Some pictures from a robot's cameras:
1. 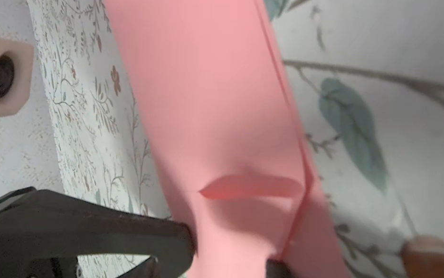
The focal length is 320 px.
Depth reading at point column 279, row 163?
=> 8.9 centimetres, roughly.
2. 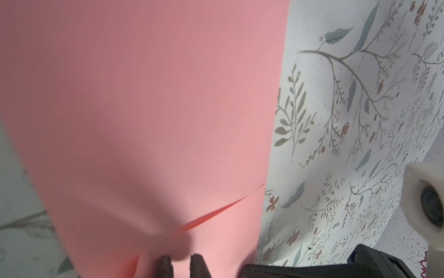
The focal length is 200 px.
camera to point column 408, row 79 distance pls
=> Roughly 25.2 centimetres.
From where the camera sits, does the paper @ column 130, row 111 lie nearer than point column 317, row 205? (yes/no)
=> Yes.
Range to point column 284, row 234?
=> The depth is 17.4 centimetres.
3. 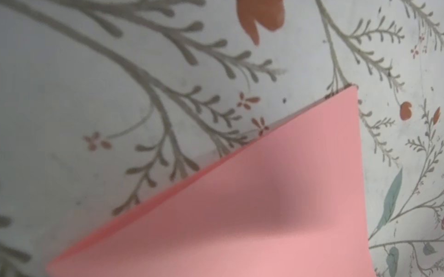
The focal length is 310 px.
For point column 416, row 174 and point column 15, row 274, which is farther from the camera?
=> Point column 416, row 174 lies farther out.
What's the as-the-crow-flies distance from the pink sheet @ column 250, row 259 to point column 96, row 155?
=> Roughly 5.4 centimetres.
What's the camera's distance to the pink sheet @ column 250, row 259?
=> About 9.7 centimetres.
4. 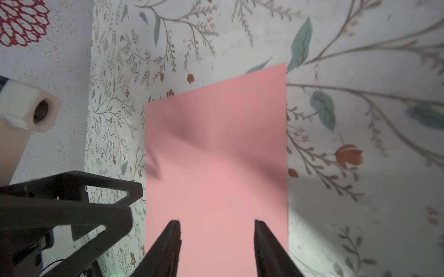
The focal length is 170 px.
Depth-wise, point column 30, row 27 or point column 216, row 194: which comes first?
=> Point column 216, row 194 sits closer.
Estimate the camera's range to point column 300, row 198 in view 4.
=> The depth is 10.6 centimetres.
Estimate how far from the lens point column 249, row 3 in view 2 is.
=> Looks like 8.0 centimetres.
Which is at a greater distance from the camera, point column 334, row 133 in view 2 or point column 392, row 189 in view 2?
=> Point column 392, row 189 in view 2 is the farther one.
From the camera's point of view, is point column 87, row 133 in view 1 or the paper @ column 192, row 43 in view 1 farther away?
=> Point column 87, row 133 in view 1 is more distant.
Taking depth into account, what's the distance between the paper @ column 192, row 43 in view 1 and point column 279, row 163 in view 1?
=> approx 4.8 centimetres
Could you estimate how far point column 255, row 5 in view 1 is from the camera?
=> Depth: 8.0 centimetres.
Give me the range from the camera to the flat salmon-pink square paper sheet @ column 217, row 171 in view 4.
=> Roughly 14.9 centimetres from the viewpoint.
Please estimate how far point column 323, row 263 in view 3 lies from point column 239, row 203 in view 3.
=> It's about 5.3 centimetres.
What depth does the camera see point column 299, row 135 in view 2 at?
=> It's about 13.7 centimetres away.
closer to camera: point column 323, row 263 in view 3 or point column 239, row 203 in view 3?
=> Point column 239, row 203 in view 3 is nearer the lens.
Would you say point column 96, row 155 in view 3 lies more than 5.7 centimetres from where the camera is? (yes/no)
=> Yes.
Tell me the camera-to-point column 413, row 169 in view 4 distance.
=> I'd estimate 7.6 centimetres.
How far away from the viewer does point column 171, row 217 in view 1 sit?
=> It's roughly 16.7 centimetres from the lens.
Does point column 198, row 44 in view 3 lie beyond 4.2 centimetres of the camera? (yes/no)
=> Yes.
